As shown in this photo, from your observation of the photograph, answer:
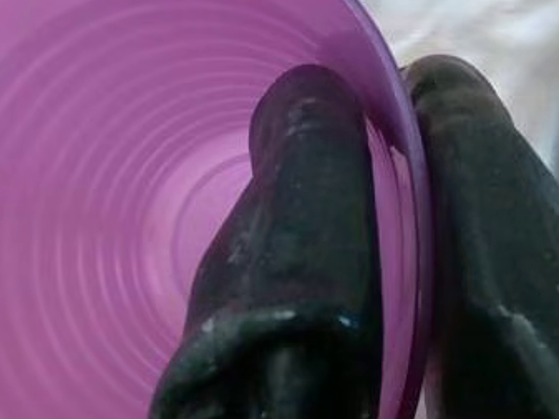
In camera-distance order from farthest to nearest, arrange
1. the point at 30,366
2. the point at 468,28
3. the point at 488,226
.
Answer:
the point at 468,28, the point at 30,366, the point at 488,226

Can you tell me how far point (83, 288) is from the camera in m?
0.141

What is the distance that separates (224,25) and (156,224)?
49mm

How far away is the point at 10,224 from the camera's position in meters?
0.133

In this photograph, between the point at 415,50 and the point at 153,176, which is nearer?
the point at 153,176

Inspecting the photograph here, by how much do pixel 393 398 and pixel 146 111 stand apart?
0.089 meters

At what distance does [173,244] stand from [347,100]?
0.261ft

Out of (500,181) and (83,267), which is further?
(83,267)

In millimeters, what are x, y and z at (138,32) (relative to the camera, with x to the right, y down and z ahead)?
(-26, -33, 125)

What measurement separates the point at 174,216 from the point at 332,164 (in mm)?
89

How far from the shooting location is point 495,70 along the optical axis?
19.4cm

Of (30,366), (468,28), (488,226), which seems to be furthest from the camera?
(468,28)

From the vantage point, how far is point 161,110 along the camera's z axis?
14.0 cm

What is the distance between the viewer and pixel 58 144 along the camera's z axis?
13.6 cm

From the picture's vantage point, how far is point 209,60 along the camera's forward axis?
0.426ft

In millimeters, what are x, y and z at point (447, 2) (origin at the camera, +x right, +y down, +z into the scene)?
(55, -68, 211)

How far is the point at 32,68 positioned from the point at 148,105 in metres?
0.023

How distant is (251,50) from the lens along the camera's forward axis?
0.123m

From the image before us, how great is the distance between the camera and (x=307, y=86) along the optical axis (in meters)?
0.080

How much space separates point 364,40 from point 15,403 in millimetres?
85

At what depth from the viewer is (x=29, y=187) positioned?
13.5 centimetres

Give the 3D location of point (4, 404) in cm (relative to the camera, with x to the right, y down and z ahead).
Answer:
(-4.5, 3.2, 11.9)

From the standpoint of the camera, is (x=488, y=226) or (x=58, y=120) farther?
(x=58, y=120)
